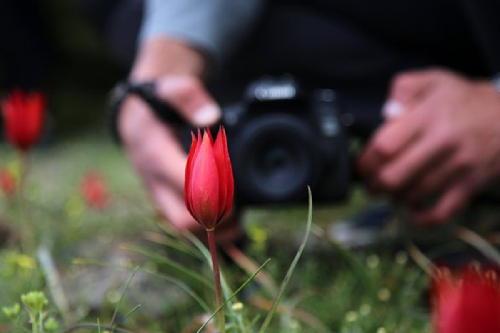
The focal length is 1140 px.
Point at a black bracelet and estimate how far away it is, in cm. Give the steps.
Position in the image: (147, 98)
Endpoints: (109, 100), (185, 120)
Apparent size = √((185 - 109)² + (120 - 100)²) = 79 px
Physical size ≈ 6.0 cm
Depth = focal length · physical size / apparent size = 1140 · 6.0 / 79 = 86.6 cm
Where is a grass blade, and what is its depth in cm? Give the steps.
Position in the image: (152, 274)
Endpoints: (73, 260), (209, 308)
Apparent size = √((209 - 73)² + (308 - 260)²) = 144 px
Physical size ≈ 8.0 cm
Depth = focal length · physical size / apparent size = 1140 · 8.0 / 144 = 63.3 cm
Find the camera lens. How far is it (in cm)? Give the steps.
Position in the image: (275, 159)
Endpoints: (255, 200), (293, 115)
Apparent size = √((293 - 255)² + (200 - 115)²) = 93 px
Physical size ≈ 6.9 cm
Depth = focal length · physical size / apparent size = 1140 · 6.9 / 93 = 84.6 cm
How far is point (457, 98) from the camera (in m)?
0.90
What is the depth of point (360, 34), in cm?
112.4
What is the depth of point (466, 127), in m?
0.89
